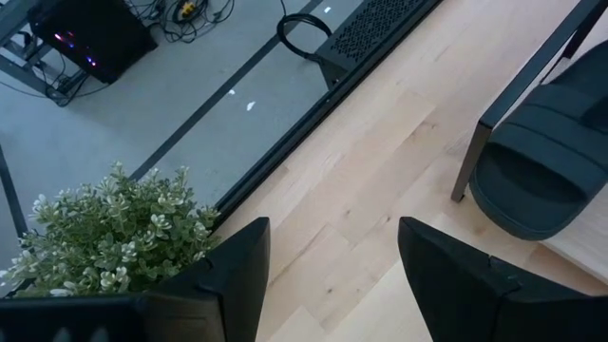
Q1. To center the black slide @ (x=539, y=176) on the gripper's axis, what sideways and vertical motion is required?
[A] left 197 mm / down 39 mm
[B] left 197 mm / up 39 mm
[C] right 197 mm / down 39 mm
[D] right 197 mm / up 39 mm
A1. C

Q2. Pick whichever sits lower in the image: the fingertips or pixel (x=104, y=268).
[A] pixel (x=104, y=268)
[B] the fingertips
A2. A

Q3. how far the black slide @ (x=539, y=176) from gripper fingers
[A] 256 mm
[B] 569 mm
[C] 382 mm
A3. A

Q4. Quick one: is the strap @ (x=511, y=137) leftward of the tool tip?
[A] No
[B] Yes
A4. A

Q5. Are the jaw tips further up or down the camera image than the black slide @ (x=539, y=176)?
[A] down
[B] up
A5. A

